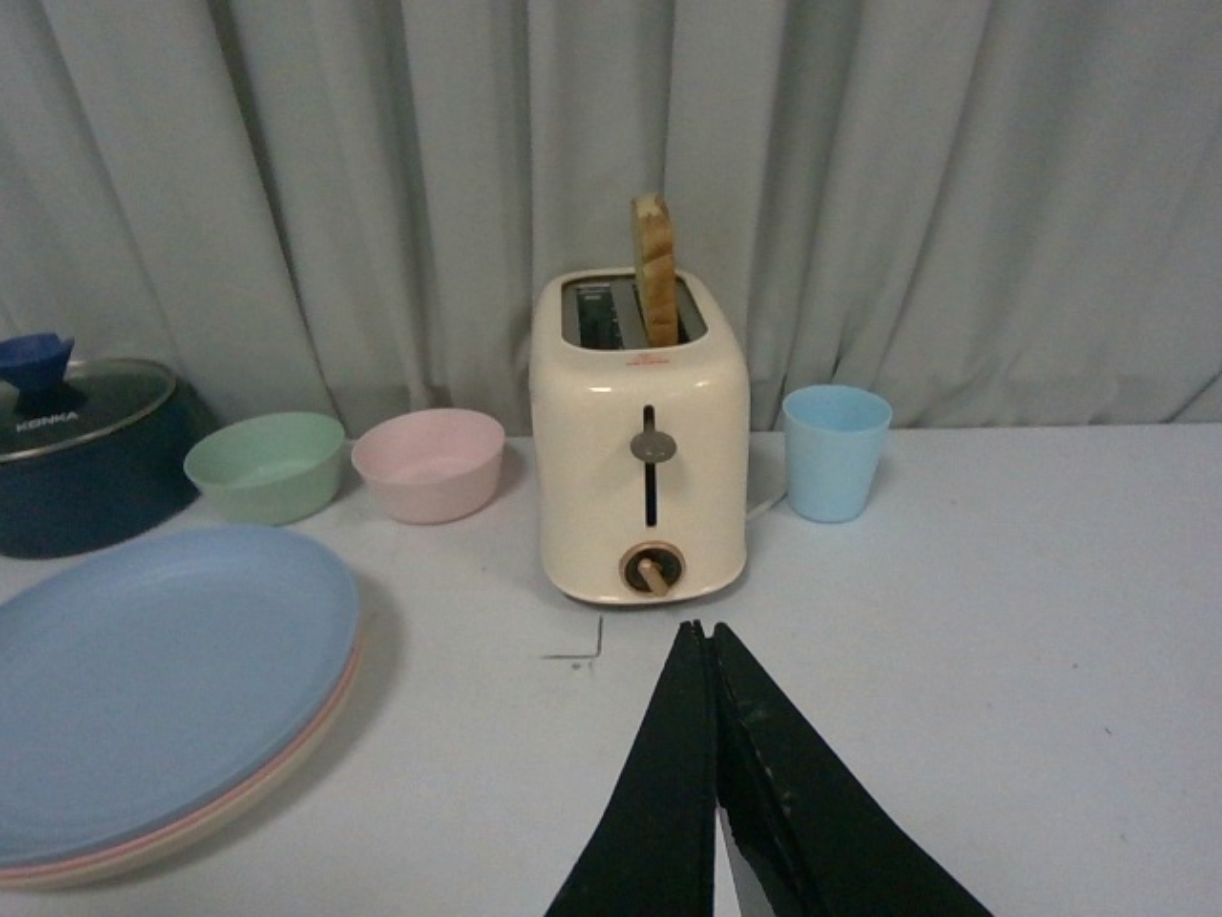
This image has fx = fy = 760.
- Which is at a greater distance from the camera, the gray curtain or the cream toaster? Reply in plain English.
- The gray curtain lies farther out.
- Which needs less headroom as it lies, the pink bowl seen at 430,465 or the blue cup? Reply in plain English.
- It's the pink bowl.
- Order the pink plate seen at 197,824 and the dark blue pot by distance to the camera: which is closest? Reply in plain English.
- It looks like the pink plate is nearer.
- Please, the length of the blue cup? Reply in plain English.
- About 10.3cm, I think.
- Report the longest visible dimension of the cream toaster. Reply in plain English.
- 19.6cm or so.
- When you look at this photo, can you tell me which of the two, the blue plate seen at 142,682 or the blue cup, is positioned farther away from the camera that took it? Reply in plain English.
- That's the blue cup.
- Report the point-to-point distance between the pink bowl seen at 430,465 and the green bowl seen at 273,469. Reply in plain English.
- They're about 13.5cm apart.
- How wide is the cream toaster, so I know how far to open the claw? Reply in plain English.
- It measures about 12.4cm.
